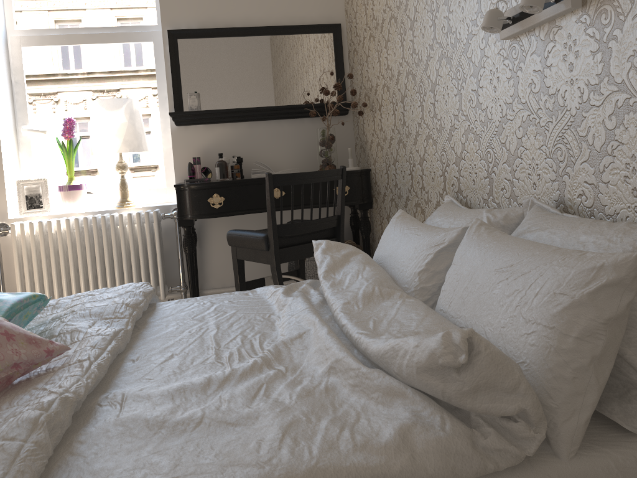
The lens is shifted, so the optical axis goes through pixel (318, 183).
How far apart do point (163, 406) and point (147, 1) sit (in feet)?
10.2

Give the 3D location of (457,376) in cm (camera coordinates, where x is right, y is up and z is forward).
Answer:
(20, -28, 79)

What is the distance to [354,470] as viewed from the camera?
744 mm

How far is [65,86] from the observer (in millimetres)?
3432

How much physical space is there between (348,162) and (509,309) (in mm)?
2250

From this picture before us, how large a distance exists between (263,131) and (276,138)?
0.09 metres

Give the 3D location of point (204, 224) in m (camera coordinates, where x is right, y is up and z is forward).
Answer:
(-0.69, -0.25, 3.35)

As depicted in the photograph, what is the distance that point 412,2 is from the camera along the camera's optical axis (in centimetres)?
229

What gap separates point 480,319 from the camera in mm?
1050

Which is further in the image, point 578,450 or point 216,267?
point 216,267

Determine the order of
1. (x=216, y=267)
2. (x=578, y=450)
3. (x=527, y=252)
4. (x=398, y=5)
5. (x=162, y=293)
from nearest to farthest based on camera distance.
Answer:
1. (x=578, y=450)
2. (x=527, y=252)
3. (x=398, y=5)
4. (x=162, y=293)
5. (x=216, y=267)

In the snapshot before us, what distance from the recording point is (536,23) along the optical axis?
4.52 feet

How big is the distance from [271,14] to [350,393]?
2.83 meters

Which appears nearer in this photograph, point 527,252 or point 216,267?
point 527,252

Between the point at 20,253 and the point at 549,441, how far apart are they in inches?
119

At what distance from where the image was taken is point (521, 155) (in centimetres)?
154

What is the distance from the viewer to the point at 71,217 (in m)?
3.13

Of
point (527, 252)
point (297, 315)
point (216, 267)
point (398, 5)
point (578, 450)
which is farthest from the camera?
point (216, 267)

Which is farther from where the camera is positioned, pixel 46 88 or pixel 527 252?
pixel 46 88

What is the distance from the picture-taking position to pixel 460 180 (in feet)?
6.43

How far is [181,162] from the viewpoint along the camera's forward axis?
10.9 feet

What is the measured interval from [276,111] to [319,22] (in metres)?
0.62

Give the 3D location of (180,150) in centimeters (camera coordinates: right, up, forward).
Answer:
(-83, 20, 332)
